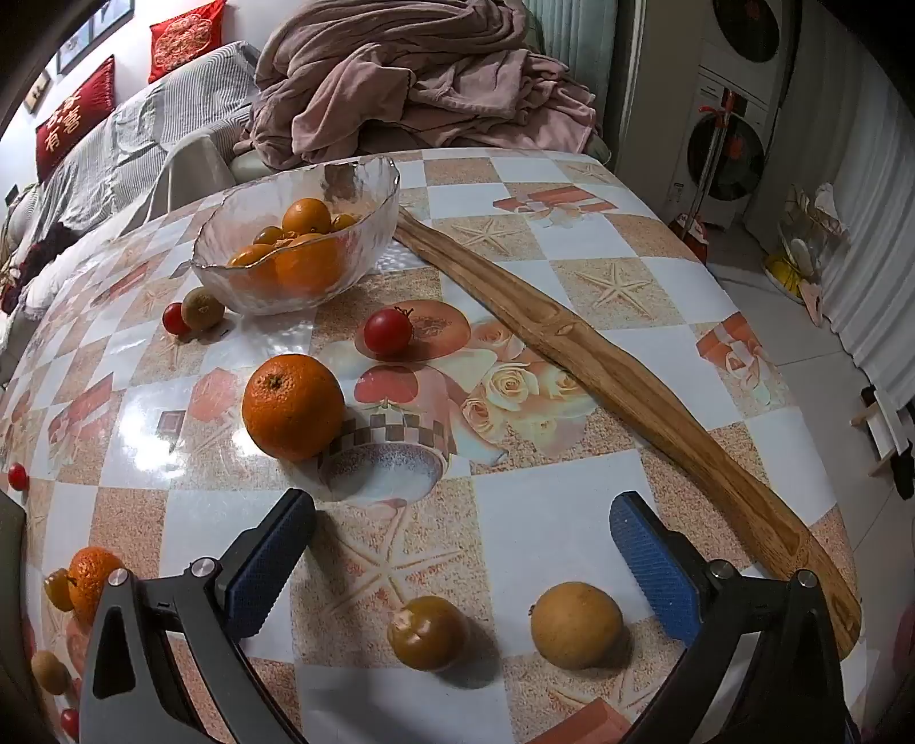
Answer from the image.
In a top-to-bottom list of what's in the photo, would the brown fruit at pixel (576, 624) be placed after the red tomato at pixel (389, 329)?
yes
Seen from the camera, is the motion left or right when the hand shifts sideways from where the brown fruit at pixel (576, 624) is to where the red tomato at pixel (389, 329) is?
left
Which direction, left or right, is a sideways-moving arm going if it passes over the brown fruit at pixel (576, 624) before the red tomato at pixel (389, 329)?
left
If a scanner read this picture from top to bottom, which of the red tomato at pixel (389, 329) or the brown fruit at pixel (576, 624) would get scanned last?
the brown fruit
